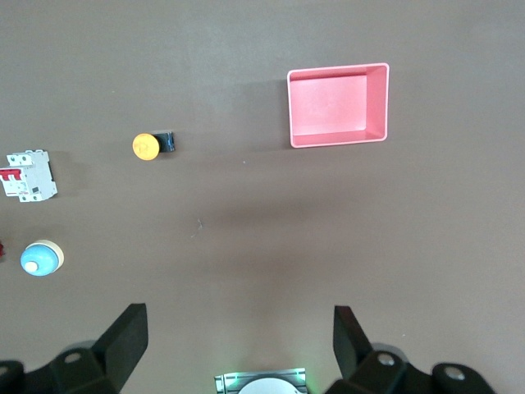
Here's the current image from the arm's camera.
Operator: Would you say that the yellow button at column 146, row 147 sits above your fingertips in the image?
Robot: yes
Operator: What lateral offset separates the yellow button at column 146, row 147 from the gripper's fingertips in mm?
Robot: 156 mm to the left
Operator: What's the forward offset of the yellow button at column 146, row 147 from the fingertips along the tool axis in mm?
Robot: about 306 mm
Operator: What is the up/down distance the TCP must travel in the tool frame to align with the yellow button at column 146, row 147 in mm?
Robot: 98 mm up
